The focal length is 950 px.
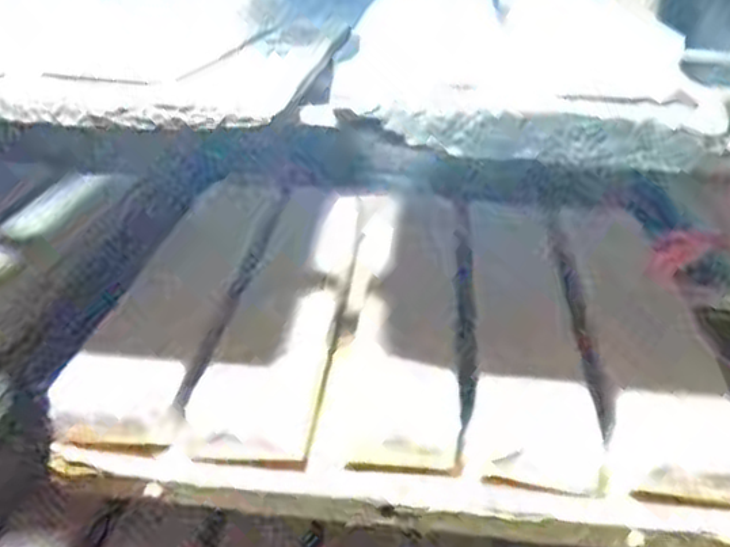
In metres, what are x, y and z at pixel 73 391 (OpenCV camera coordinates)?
(-0.163, 0.066, 0.526)

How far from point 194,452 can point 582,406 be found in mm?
221

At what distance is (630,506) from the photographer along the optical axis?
0.508m

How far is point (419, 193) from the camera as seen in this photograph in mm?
834

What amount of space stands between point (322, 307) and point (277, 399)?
0.323 ft

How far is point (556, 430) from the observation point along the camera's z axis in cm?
53.5

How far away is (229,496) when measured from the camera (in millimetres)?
512

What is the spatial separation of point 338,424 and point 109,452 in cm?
13.0

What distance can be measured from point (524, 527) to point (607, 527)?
42 millimetres

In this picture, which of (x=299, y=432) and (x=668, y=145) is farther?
(x=299, y=432)

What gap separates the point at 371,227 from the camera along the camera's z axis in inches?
31.75

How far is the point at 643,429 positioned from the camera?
0.535 metres

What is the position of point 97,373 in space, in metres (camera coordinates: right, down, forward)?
(-0.153, 0.057, 0.535)

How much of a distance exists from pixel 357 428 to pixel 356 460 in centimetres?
2.0

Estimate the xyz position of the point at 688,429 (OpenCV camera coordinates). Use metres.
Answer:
(0.177, 0.085, 0.529)

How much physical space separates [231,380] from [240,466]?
50 millimetres

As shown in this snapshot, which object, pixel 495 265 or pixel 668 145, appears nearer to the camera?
pixel 668 145

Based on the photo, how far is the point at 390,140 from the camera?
0.819 meters

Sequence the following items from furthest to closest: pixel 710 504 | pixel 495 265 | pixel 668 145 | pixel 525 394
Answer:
1. pixel 495 265
2. pixel 525 394
3. pixel 710 504
4. pixel 668 145

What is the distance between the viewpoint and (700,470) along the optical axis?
504mm

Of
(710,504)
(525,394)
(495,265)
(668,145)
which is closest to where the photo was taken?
(668,145)

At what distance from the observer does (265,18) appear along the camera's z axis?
32.00 inches

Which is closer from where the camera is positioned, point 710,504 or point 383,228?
point 710,504
